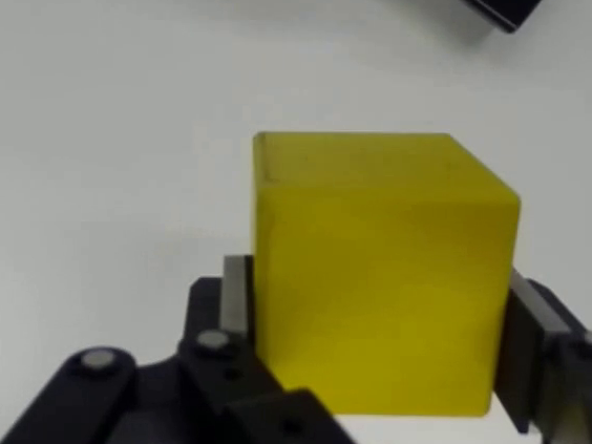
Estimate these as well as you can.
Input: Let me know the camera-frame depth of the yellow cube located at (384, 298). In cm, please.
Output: 14.6 centimeters.
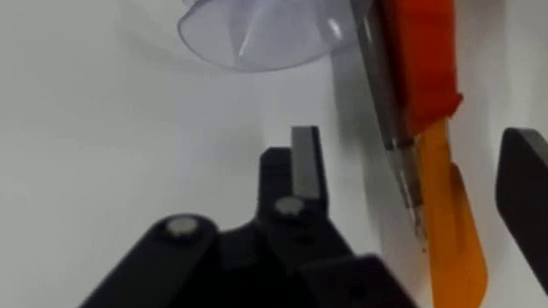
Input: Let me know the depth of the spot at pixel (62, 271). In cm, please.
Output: 19.1 centimeters.
